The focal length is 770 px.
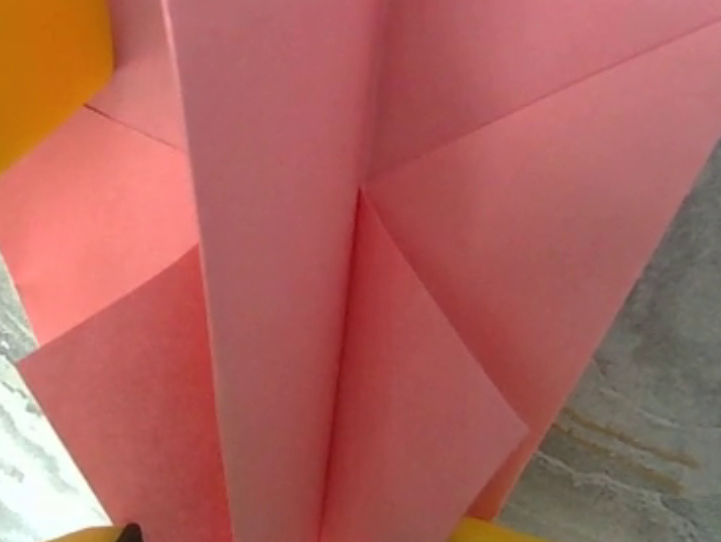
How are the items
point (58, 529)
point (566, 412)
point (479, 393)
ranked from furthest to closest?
point (58, 529) > point (566, 412) > point (479, 393)

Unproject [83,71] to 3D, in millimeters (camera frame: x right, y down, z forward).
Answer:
(-35, -25, 94)

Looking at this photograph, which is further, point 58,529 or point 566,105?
point 58,529

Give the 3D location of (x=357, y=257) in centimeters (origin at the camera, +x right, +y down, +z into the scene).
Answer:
(-0.1, -0.2, 9.0)

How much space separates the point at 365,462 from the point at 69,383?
35mm

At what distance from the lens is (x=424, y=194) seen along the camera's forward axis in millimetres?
94

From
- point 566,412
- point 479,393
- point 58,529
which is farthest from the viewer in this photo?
point 58,529

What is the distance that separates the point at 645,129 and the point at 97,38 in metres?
0.07

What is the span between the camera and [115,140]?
106mm

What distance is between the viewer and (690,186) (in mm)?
87

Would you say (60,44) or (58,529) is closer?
(60,44)

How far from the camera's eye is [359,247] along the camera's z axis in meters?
0.09

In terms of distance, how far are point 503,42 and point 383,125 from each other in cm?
1.6

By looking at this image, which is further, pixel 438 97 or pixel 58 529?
pixel 58 529

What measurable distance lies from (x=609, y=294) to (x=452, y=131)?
2.6 centimetres

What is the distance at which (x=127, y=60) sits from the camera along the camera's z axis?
0.10 m

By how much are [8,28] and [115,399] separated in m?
0.04

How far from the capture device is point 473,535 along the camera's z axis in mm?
85

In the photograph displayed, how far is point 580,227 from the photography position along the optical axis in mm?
90

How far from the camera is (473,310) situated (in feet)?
0.31

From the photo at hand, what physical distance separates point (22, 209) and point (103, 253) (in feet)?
0.05

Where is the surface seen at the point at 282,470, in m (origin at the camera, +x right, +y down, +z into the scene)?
(-0.009, 0.023, 0.088)

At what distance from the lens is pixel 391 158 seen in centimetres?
9.4
